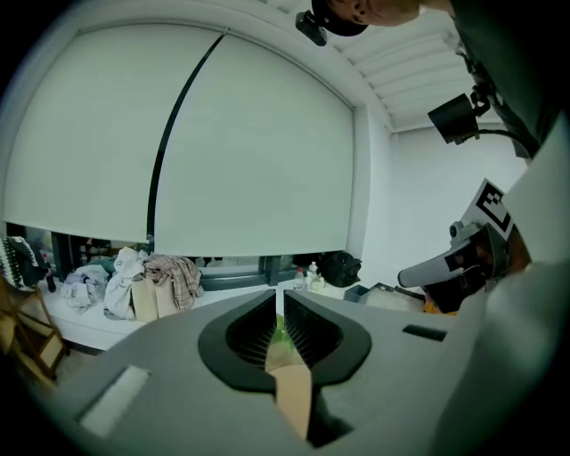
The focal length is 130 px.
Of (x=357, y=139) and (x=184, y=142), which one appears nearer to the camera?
(x=184, y=142)

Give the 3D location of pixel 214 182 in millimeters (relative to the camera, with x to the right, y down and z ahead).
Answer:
(-407, -258, 714)

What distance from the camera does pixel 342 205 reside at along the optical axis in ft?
4.423

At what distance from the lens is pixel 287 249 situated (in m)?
1.038

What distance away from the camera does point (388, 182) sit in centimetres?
164.0

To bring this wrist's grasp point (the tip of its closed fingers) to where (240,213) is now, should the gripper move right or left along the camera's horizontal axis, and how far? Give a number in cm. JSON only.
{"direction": "left", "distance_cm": 28.4}

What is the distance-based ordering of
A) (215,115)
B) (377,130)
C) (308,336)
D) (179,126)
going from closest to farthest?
(308,336), (179,126), (215,115), (377,130)

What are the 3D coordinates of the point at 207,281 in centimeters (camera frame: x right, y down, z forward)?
(-55.8, 41.0, 87.0)

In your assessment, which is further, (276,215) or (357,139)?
(357,139)

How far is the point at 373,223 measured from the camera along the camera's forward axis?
4.612 ft

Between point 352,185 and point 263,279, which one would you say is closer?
point 263,279

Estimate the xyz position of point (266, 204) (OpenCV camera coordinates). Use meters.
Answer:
(-0.118, -0.150, 0.907)

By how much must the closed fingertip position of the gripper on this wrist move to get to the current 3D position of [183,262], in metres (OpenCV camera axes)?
(-0.565, 0.148, 0.525)

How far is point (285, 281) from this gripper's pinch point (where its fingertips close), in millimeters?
1146

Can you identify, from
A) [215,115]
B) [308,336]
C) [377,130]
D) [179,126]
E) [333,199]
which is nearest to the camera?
[308,336]

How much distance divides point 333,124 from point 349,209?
37.60 inches

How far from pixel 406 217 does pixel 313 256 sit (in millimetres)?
1658

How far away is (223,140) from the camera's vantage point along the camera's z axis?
701mm

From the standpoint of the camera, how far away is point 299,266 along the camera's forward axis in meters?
1.491

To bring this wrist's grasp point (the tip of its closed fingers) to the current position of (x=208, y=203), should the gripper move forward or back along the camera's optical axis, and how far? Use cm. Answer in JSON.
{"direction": "forward", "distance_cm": 60.6}

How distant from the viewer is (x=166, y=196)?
0.588m

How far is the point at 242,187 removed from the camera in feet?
2.649

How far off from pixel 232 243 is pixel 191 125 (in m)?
0.774

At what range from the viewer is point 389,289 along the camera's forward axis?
1.688m

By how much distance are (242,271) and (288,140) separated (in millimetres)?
1168

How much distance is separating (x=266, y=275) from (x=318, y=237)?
0.569 meters

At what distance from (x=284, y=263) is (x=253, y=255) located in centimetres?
62.6
